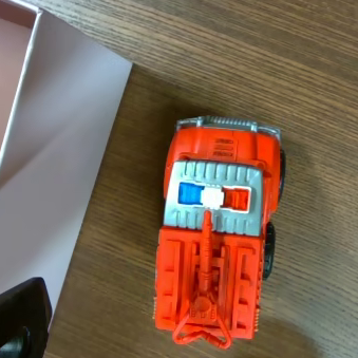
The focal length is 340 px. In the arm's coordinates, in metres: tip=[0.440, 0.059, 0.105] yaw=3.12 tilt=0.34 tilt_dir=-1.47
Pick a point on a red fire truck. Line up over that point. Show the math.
Red fire truck: pixel (215, 235)
Going straight down, the gripper lands at: (226, 242)
Gap right in the image ≈ -0.004 m
Gap up in the image ≈ 0.004 m
Image right, in the arm's axes = (cos(yaw), sin(yaw)) = (cos(3.12), sin(3.12)) = (-1.000, 0.022)
Image up, in the arm's axes = (-sin(yaw), cos(yaw)) = (-0.022, -1.000)
Move = gap right * image right + gap up * image up = -0.004 * (-1.000, 0.022) + 0.004 * (-0.022, -1.000) = (0.004, -0.004) m
New position = tip + move = (0.440, 0.059) + (0.004, -0.004) = (0.444, 0.055) m
Distance to move = sqrt(0.004^2 + (-0.004)^2) = 0.006 m
Lined up already (within 0.02 m)? 0.006 < 0.02, so yes
